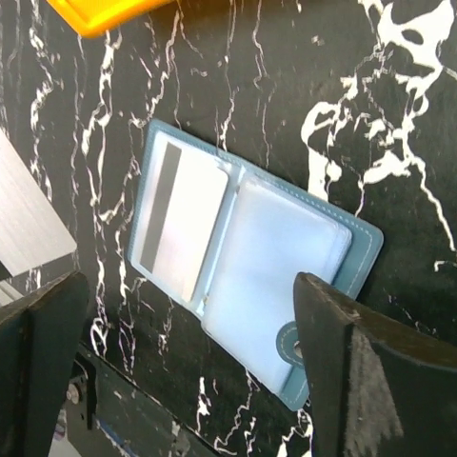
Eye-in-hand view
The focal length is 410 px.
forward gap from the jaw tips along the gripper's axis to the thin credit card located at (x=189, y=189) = 8.7 centimetres
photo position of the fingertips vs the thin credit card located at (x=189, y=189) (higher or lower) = lower
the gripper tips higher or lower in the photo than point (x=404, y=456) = higher
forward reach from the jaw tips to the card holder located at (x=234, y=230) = 5.8 centimetres
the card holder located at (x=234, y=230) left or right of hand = right
